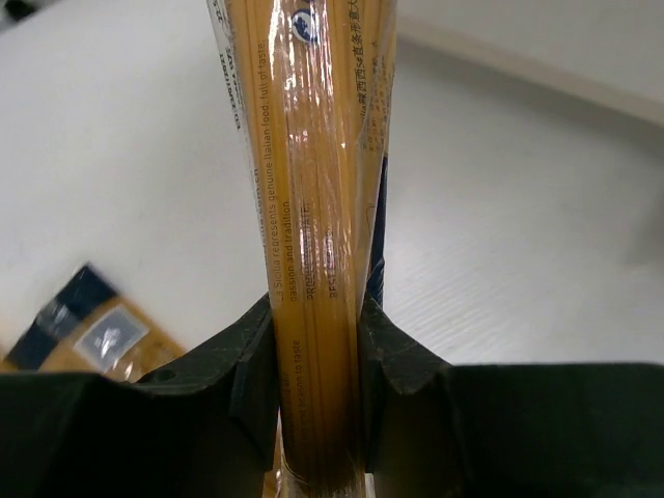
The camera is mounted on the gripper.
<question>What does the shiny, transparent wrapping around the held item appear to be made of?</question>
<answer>Clear plastic film</answer>
<question>how much farther is point (73, 297) compared to the spaghetti pack at pixel (311, 156)
Measure in cm.</question>
<answer>~16.8 centimetres</answer>
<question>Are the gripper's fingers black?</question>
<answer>Yes, the gripper's fingers are black.</answer>
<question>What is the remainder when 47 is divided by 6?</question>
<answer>The remainder when 47 is divided by 6 is 5.</answer>
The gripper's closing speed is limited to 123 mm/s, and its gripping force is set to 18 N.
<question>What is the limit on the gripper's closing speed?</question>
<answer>123 mm/s</answer>
<question>Estimate the distance that separates point (214, 291) and point (592, 39). Measure in cm.</question>
<answer>~27.4 centimetres</answer>
<question>Tell me the distance between the spaghetti pack at pixel (311, 156) and the spot at pixel (519, 239). Measure in cm.</question>
<answer>~21.4 centimetres</answer>
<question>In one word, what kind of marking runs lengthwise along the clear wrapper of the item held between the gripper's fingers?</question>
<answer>Text</answer>
